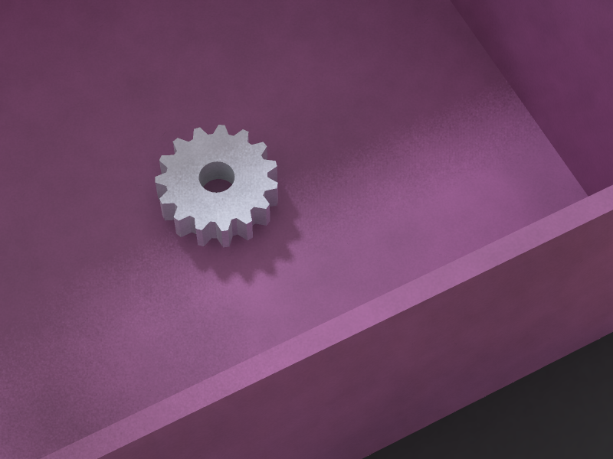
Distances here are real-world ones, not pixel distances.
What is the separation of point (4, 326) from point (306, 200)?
0.124m

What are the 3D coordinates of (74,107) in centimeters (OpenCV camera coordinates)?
(-9.3, -4.9, 56.7)

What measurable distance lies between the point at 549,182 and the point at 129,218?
0.540 ft

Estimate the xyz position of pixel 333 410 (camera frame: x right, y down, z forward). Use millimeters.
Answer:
(9, 57, 441)

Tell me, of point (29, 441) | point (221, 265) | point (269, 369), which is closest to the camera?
point (269, 369)

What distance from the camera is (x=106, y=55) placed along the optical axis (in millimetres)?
579

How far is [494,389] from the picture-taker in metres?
0.512

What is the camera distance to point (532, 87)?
21.80 inches

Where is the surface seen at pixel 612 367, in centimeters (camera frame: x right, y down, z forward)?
(11.3, 5.1, 51.9)

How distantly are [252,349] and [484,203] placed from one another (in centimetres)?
10.8

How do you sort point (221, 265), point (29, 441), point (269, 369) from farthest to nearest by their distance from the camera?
1. point (221, 265)
2. point (29, 441)
3. point (269, 369)

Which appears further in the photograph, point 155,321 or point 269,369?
point 155,321

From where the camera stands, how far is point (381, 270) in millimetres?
534

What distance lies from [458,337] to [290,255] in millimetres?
111

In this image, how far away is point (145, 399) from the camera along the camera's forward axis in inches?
20.04

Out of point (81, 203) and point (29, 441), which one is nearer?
point (29, 441)

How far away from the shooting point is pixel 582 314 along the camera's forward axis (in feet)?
1.599

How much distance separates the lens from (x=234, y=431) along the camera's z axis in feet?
1.351

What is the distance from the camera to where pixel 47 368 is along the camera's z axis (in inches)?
20.25

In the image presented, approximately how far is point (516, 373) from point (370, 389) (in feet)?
0.285

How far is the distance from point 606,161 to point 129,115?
0.189 meters

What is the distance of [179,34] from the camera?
0.584 m
